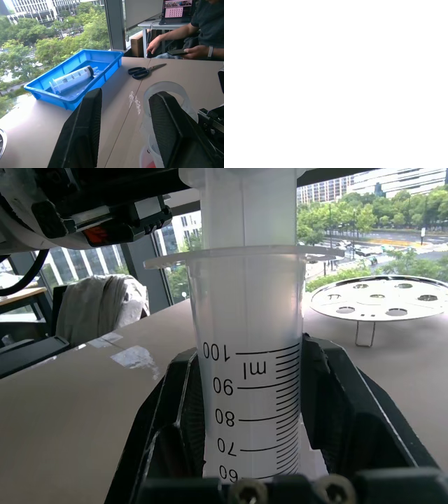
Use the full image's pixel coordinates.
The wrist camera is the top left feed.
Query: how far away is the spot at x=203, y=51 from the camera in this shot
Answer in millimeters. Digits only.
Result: 720
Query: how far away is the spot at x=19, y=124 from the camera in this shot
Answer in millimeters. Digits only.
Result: 408
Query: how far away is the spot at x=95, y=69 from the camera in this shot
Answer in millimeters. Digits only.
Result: 608
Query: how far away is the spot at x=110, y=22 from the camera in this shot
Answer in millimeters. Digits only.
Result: 1298
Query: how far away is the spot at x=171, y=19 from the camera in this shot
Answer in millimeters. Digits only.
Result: 1221
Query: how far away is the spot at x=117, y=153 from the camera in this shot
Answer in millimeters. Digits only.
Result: 294
